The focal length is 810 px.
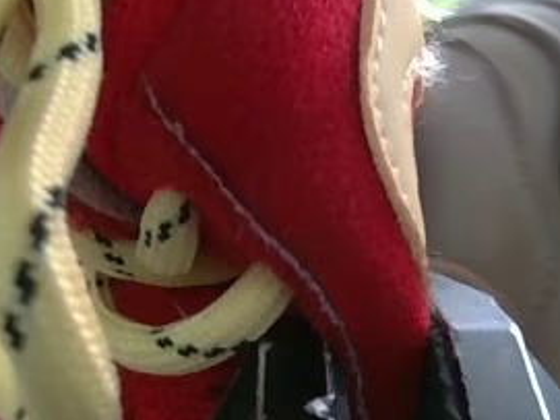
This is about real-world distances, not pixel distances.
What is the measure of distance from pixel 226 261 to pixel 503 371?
0.028m

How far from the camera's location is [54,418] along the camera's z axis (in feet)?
0.211

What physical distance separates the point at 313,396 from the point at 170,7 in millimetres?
36

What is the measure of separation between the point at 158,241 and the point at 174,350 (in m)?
0.011

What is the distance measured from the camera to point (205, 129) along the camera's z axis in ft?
0.239

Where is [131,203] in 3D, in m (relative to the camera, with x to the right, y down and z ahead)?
(-0.014, -0.001, 0.079)

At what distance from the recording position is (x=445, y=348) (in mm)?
76

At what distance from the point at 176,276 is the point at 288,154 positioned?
17 mm

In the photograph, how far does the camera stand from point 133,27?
0.070 meters

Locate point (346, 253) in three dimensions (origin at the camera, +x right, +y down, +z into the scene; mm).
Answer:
(6, 4, 75)

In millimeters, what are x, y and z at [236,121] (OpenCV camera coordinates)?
(-4, -8, 73)

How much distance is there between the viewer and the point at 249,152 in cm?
7.3

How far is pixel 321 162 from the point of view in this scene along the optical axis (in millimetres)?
74

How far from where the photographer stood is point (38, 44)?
2.57 inches

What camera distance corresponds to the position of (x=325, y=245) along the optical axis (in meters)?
0.075

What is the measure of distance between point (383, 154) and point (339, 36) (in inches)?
0.45

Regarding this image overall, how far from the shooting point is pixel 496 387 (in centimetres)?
7.1
